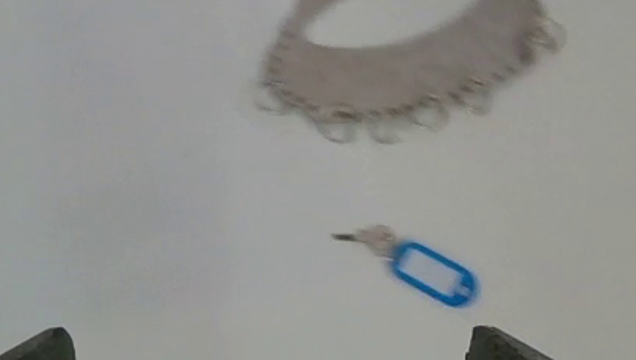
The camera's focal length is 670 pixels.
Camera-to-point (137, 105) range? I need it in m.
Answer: 0.421 meters
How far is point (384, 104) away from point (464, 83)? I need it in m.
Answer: 0.049 meters
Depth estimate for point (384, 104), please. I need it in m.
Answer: 0.411 meters
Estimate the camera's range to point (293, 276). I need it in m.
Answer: 0.367 meters
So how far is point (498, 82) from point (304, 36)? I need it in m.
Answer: 0.122 meters
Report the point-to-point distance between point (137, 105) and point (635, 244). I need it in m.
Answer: 0.298 meters
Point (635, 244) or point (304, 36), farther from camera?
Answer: Point (304, 36)
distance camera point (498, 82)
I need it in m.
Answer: 0.416 meters
